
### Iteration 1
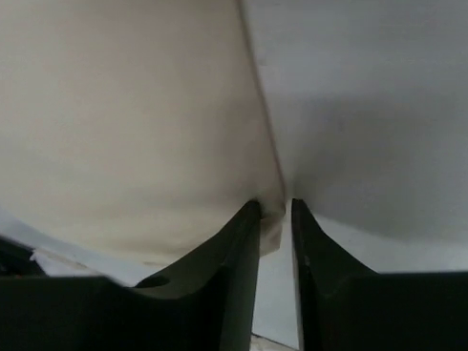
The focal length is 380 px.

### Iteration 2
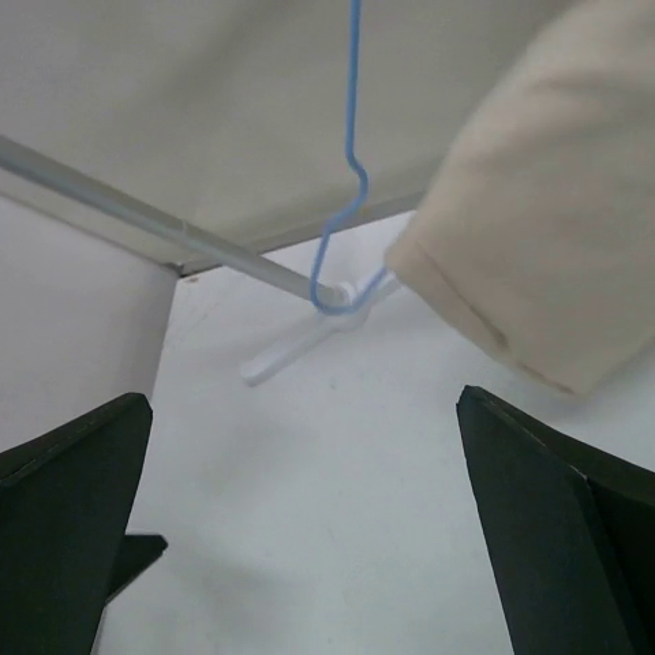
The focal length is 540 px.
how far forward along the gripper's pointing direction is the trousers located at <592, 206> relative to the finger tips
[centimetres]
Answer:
16.2
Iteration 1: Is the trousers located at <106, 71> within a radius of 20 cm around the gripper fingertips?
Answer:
yes
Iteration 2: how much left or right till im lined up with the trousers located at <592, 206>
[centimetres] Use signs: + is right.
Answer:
15.6
